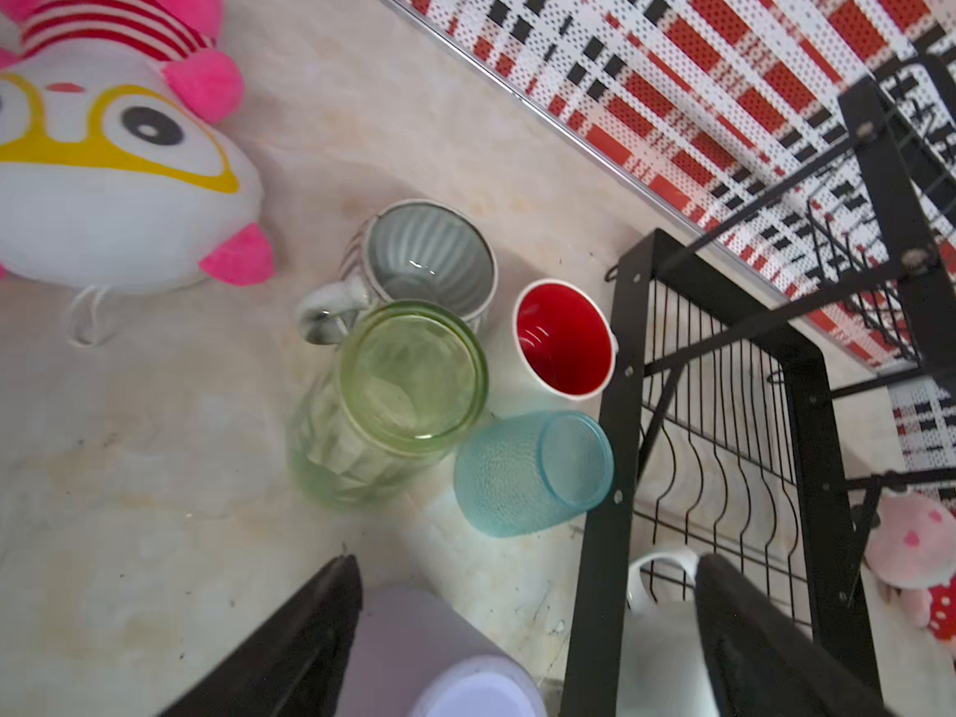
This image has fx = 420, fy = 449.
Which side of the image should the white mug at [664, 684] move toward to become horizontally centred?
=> left
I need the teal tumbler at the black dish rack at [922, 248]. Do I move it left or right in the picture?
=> right
